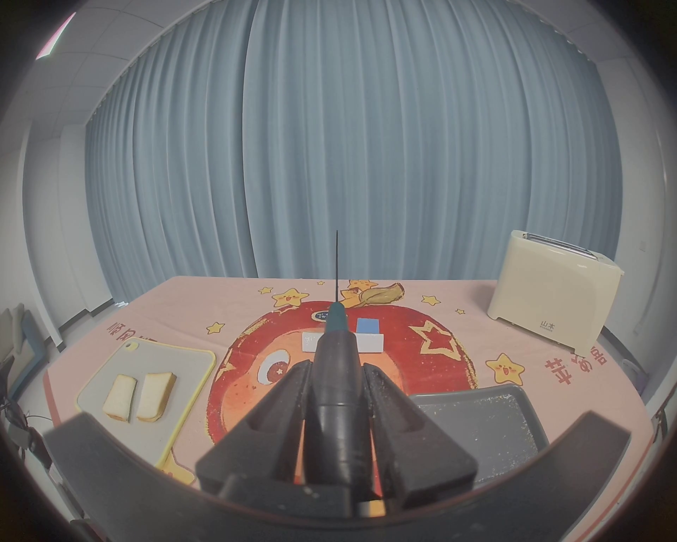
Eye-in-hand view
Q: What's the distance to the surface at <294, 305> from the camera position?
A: 376 mm
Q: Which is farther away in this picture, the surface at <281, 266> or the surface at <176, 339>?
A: the surface at <281, 266>
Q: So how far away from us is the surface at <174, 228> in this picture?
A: 1063 mm
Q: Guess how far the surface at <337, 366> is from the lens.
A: 68 mm
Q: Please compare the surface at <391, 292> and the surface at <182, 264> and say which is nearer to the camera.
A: the surface at <391, 292>
